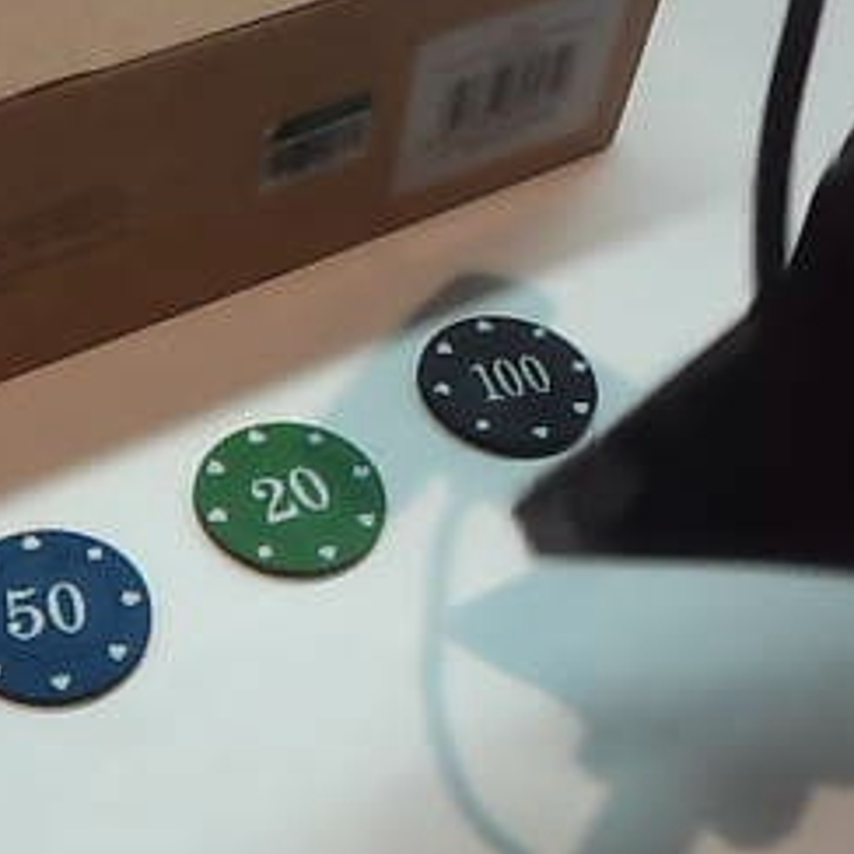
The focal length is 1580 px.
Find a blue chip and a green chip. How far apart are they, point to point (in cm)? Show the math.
Blue chip: pixel (43, 614), depth ~ 29.2 cm
Green chip: pixel (292, 505), depth ~ 31.3 cm
Offset in the image plane ~ 5.1 cm
Depth offset = 31.3 - 29.2 = 2.1 cm
Total distance = sqrt(offset in the image plane**2 + depth offset**2) = sqrt(5.1**2 + 2.1**2) = 5.5 cm
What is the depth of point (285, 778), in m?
0.278
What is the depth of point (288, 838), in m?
0.271
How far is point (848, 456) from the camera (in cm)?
22.2
